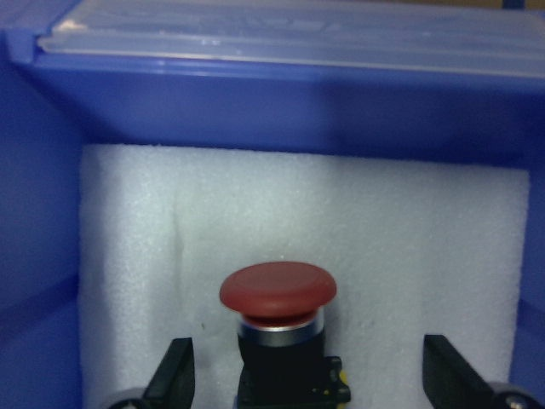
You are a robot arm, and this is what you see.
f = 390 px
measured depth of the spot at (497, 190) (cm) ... 15.3
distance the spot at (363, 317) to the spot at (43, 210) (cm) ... 12.2
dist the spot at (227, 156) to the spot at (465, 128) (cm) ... 8.6
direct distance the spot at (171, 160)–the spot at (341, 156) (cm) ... 6.6
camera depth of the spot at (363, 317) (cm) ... 15.2
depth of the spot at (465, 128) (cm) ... 13.5
